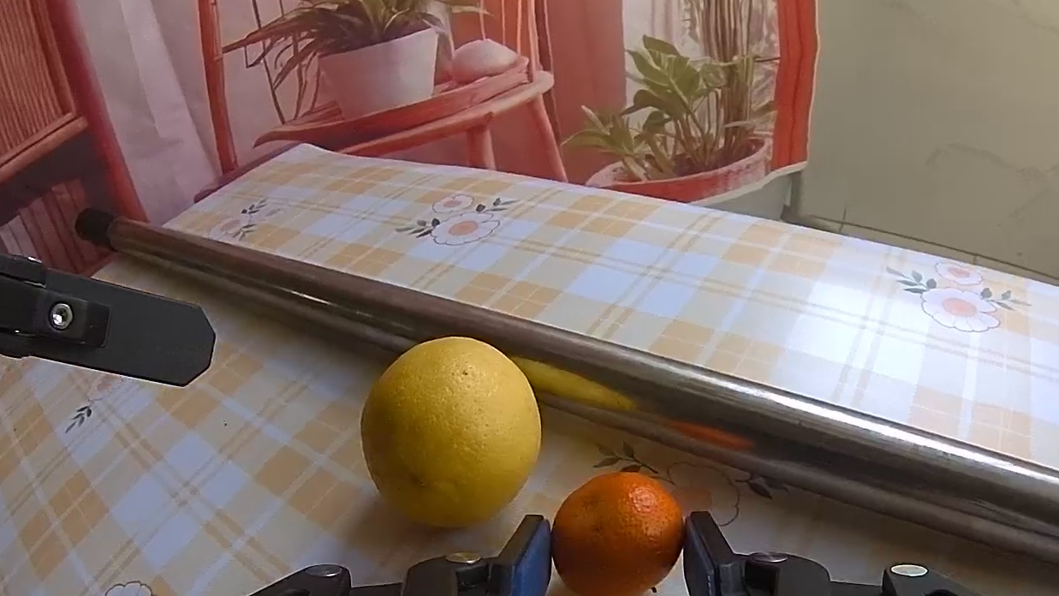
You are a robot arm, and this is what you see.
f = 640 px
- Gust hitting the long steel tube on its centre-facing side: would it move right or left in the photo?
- right
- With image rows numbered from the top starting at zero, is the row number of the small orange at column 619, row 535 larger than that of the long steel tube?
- yes
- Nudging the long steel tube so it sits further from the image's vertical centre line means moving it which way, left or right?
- right
